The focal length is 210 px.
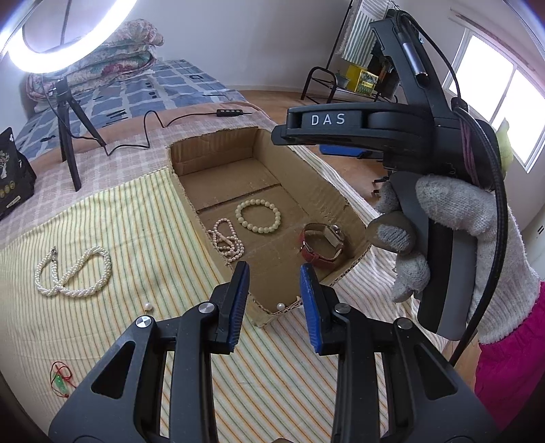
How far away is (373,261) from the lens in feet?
0.963

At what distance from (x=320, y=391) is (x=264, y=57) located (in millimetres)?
2012

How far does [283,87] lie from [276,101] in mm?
404

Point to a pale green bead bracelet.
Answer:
(258, 216)

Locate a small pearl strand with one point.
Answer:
(227, 240)

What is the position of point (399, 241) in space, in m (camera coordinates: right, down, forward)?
(0.073, 0.015, 0.105)

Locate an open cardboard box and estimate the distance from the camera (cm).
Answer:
(327, 191), 28.2 cm

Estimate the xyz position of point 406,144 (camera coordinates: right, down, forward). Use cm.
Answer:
(6.2, -3.3, 7.9)

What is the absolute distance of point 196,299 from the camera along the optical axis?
0.199 m

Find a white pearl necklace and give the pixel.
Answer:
(73,273)

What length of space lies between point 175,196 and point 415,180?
0.936 ft

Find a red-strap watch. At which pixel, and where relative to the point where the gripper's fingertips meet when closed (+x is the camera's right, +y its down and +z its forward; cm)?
(322, 245), offset (6.6, 0.6, 14.3)

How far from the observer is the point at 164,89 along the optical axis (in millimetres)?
606

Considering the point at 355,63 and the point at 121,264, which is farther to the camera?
the point at 355,63

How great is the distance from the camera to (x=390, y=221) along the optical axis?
11.5cm

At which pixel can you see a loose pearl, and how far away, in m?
[147,307], 0.174 m

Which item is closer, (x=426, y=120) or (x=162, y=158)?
(x=426, y=120)

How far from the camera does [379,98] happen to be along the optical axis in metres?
2.198

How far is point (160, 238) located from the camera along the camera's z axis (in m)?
0.232

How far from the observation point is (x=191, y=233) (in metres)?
0.247

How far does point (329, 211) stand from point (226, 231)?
142 mm

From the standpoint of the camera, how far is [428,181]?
80 millimetres

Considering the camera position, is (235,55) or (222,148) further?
(235,55)
